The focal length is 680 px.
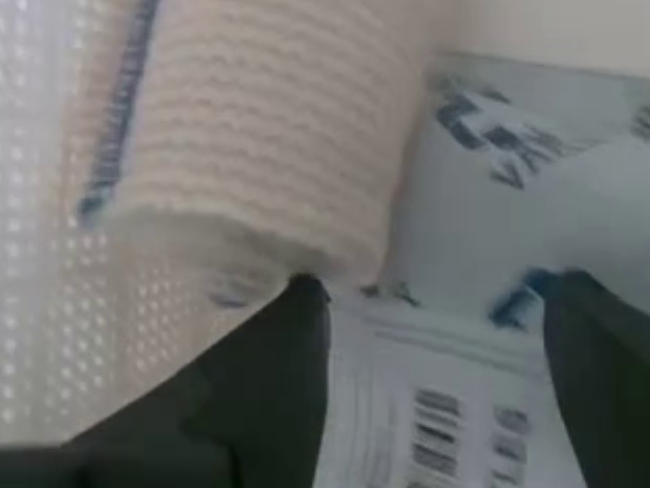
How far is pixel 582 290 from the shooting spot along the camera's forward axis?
0.316 ft

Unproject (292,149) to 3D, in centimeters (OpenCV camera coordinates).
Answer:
(-0.5, -1.6, 11.2)

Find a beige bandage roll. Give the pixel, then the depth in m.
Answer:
(273, 40), 0.113 m

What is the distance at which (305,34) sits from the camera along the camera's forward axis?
0.373 ft

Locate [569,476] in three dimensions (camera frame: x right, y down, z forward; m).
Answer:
(0.049, 0.046, 0.131)

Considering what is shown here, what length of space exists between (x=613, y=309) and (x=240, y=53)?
0.235 feet

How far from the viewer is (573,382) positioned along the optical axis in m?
0.092

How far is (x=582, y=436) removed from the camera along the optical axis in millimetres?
90

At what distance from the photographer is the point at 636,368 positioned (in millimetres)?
74

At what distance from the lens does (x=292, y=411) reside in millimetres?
82

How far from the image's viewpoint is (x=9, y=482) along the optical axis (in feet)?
0.115

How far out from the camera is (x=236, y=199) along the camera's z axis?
0.360 ft

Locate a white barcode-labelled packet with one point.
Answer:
(409, 455)
